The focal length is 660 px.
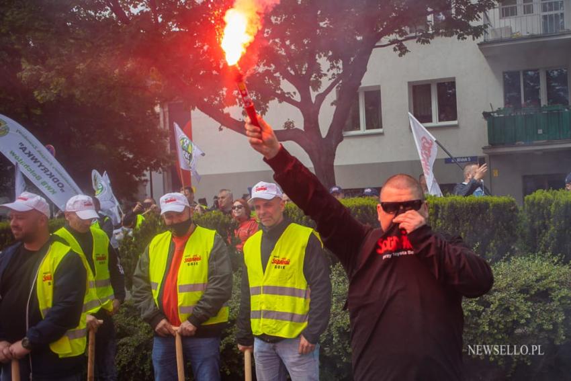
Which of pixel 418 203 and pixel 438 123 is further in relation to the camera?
pixel 438 123

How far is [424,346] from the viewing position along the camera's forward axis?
296 centimetres

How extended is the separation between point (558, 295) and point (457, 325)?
3634 mm

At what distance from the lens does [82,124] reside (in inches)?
974

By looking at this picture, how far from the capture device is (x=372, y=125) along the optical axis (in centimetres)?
2170

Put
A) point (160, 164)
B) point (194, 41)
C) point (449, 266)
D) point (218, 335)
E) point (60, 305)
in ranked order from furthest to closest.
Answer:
point (160, 164) → point (194, 41) → point (218, 335) → point (60, 305) → point (449, 266)

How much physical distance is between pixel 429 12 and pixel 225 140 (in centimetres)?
1189

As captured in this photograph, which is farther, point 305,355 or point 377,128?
point 377,128

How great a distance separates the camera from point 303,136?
13859mm

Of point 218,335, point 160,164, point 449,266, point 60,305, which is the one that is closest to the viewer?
point 449,266

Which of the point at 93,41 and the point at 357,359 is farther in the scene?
the point at 93,41

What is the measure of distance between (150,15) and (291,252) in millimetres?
7842

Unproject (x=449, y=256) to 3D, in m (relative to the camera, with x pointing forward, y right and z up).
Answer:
(2.93, 0.73, -0.29)

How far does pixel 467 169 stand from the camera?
10.0 metres

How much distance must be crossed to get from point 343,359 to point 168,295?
6.05ft

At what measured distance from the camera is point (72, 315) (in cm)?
463

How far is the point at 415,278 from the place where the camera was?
303cm

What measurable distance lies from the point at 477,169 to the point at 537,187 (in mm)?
11426

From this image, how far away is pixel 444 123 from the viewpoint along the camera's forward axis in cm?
2067

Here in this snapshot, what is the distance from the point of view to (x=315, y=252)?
5066 mm

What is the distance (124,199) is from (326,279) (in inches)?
938

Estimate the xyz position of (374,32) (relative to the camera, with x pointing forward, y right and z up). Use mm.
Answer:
(12688, 1711, 3034)

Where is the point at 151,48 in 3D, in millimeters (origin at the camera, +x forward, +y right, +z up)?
(11469, -2328, 2474)
